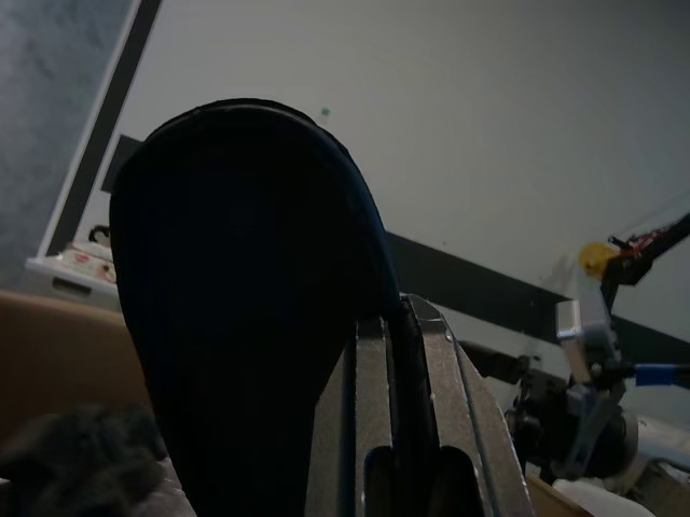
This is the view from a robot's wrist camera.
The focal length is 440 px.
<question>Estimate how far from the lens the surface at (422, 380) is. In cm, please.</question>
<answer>The camera sees the surface at (422, 380) at a depth of 8cm.</answer>
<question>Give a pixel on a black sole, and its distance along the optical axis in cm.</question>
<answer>(238, 303), 13cm</answer>
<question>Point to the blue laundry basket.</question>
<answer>No blue laundry basket in view, so I can't say.</answer>
